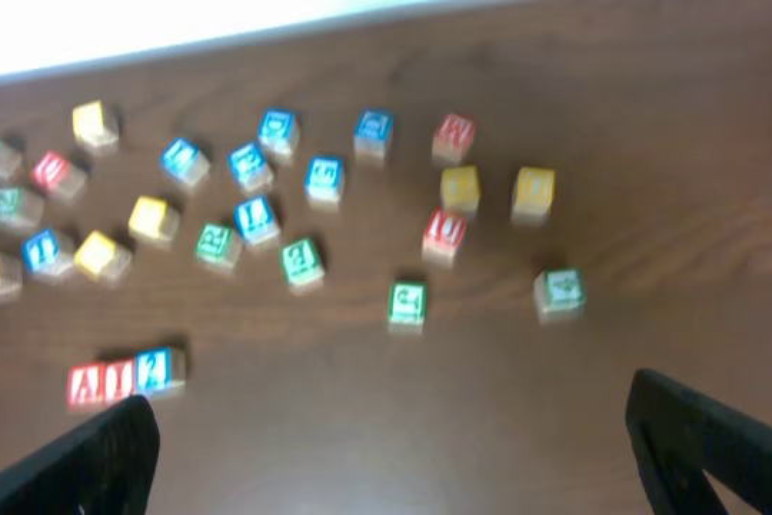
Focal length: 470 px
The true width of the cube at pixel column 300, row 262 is 3.1 centimetres.
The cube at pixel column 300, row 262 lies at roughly 40.6 centimetres from the camera.
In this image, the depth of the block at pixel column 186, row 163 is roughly 44.7 centimetres.
